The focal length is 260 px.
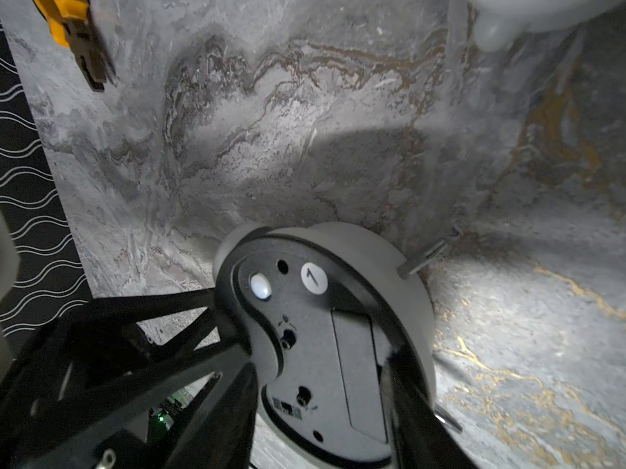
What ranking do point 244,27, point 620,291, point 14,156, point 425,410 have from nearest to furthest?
point 425,410
point 620,291
point 244,27
point 14,156

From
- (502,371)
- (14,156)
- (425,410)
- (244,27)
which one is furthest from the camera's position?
(14,156)

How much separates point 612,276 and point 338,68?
0.456ft

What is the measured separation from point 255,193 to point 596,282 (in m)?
0.180

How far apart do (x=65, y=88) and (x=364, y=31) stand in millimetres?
385

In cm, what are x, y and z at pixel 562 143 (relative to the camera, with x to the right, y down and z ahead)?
(9.0, -3.1, 9.0)

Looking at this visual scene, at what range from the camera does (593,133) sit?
8.5 cm

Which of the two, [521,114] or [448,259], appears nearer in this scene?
[521,114]

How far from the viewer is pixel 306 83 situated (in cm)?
14.2

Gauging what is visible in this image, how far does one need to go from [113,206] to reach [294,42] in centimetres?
31.5

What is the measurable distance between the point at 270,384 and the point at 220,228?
0.404 ft

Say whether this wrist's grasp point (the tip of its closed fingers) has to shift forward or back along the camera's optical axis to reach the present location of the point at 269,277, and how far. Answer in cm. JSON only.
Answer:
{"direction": "forward", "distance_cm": 2.3}

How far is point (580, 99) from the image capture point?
85 mm

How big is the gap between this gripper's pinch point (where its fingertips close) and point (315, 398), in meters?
0.040

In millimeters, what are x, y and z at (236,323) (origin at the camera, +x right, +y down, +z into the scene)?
(-40, 44, 143)

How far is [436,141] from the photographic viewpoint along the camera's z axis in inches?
4.46

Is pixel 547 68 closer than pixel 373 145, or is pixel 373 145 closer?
pixel 547 68

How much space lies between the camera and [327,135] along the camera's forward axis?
0.143m

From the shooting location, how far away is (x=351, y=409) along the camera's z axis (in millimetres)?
114

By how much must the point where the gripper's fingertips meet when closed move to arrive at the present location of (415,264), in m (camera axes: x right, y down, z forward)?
(0.045, -0.036, 0.030)

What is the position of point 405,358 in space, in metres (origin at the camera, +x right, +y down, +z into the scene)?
(0.032, 0.039, 0.089)

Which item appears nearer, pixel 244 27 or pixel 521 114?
pixel 521 114

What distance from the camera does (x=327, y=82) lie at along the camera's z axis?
0.135 m

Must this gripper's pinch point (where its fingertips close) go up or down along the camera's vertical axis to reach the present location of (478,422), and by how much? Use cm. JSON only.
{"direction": "down", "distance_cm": 4.5}

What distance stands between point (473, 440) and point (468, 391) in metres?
0.030

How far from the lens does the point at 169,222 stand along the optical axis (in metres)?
0.268

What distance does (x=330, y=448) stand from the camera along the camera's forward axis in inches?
5.21
